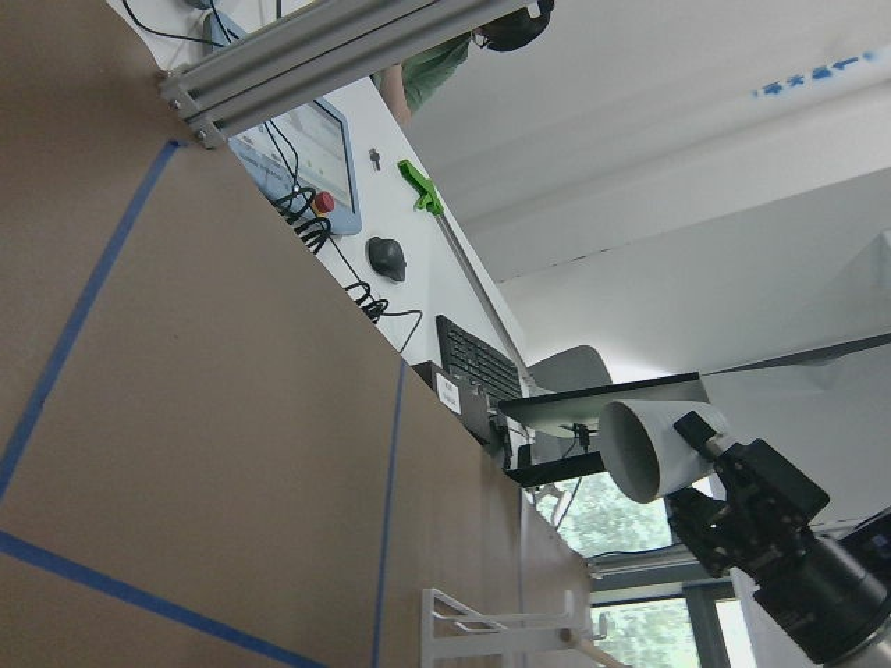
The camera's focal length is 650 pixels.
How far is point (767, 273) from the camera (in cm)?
241.3
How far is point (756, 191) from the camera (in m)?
2.198
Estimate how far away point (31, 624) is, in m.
0.351
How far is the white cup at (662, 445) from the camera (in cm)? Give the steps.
Actual size ≈ 7.9 cm
Edges: (662, 401), (662, 496)
Size in pixels = 496 - 401 = 95 px
Depth = focal length · actual size / size in pixels = 650 · 7.9 / 95 = 54.1 cm
